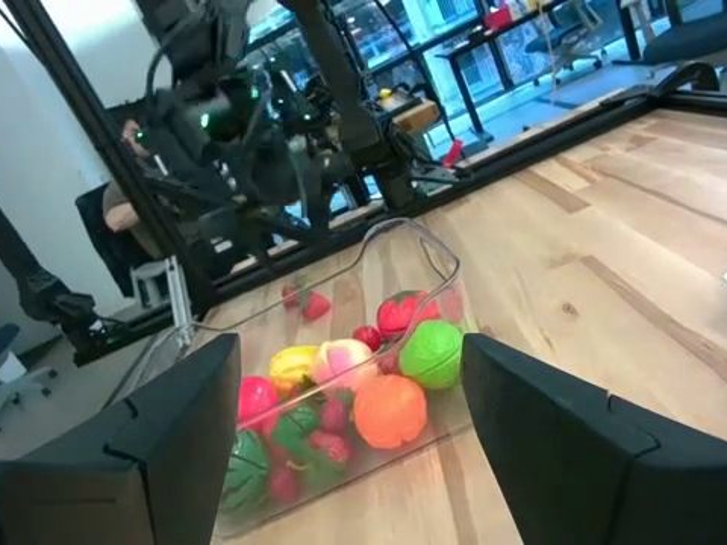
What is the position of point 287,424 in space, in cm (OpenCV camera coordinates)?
(-4.8, 9.5, 30.6)

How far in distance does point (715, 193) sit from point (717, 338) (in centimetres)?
20.5

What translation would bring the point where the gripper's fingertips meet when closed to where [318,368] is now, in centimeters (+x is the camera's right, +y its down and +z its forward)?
(-3.3, 5.1, 24.3)

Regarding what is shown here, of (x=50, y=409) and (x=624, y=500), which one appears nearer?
(x=624, y=500)

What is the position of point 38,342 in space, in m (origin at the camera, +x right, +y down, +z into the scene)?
(-2.939, 0.639, 4.180)

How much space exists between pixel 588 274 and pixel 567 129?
0.41 meters

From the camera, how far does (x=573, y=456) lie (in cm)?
7.3

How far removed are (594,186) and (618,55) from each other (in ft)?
12.13

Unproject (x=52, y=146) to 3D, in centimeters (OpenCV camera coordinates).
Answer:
(-235.3, -95.8, 349.7)

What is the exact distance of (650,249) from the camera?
1.417 ft

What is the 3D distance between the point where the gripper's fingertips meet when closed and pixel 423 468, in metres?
0.24

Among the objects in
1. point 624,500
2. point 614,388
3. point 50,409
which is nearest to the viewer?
point 624,500

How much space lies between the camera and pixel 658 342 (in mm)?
338

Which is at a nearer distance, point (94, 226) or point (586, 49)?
point (94, 226)

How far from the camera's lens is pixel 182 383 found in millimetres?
76

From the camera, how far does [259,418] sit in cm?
30.0

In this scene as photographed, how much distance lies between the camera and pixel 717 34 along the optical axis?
2231 millimetres

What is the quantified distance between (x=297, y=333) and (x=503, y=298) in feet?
0.79

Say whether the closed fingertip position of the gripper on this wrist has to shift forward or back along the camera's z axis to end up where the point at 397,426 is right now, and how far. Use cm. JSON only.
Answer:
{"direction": "forward", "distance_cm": 20.6}

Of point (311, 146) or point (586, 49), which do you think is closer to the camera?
point (311, 146)

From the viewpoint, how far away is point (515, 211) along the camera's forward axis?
61.6cm

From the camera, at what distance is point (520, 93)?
3650mm

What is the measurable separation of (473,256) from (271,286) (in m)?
0.34

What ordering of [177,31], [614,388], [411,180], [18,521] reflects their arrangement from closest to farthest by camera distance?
[18,521], [614,388], [177,31], [411,180]

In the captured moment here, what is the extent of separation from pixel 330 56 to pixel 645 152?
1.318 ft

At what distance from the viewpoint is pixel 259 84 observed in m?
0.48

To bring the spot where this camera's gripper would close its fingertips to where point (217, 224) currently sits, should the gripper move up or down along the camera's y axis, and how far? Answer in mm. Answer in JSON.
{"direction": "up", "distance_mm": 65}
